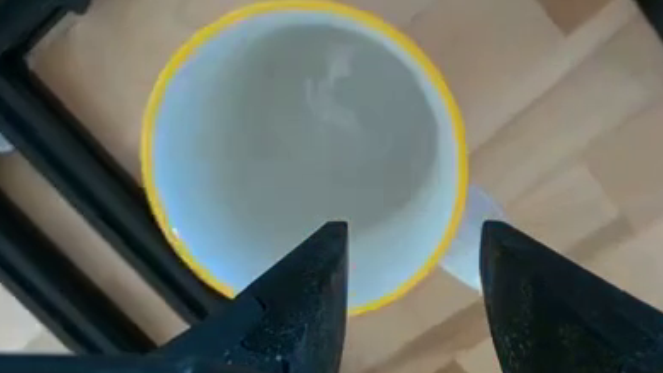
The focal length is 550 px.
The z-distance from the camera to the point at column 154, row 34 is 9.5 in.
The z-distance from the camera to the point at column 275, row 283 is 3.1 in.
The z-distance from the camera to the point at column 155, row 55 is 9.6 in.
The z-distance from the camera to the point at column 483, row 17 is 8.9 in.
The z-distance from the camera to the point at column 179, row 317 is 10.7 in.
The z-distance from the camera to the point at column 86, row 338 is 10.5 in.
